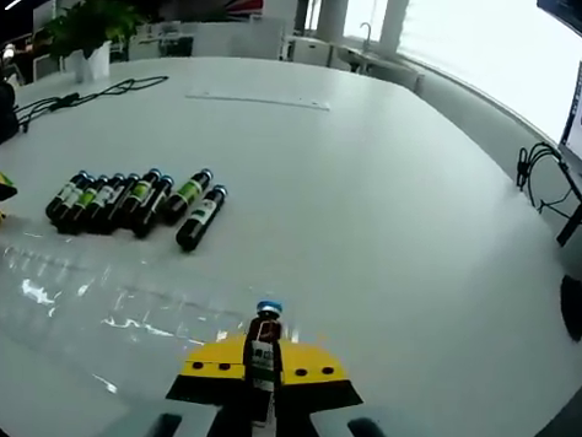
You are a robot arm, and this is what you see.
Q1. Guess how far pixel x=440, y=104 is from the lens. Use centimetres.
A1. ~124.0 cm

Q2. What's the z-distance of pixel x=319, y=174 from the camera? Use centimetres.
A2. ~29.5 cm

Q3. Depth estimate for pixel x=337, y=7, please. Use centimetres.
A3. ~340.7 cm

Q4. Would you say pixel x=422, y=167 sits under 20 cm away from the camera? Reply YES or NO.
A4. NO

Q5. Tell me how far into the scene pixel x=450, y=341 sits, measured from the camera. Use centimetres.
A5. ~15.4 cm

